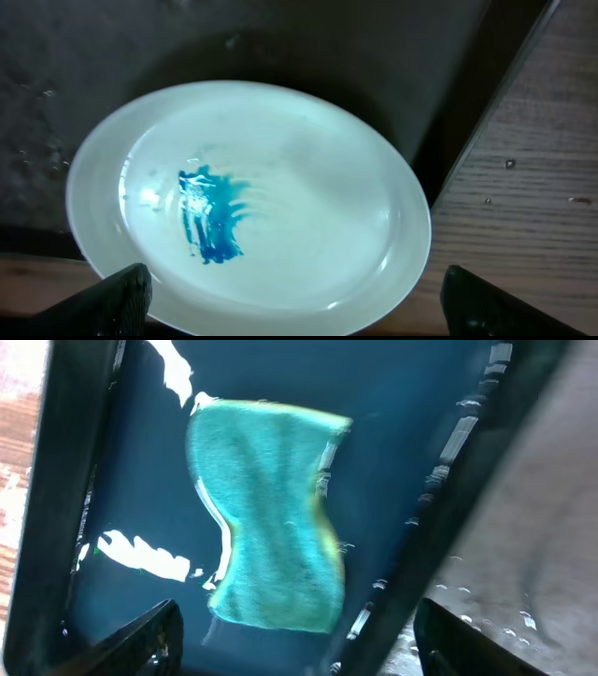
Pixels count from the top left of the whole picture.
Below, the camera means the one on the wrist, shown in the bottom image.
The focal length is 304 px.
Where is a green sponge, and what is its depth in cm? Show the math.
Position in the image: (271, 517)
Endpoints: (261, 627), (269, 402)
Span in pixels = sqrt((269 - 261)**2 + (627 - 402)**2) = 225 px
Real span ~ 11.8 cm
Distance = focal length * real span / span in pixels = 304 * 11.8 / 225 = 15.9 cm
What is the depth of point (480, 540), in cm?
19.0
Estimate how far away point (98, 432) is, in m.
0.153
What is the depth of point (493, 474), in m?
0.177
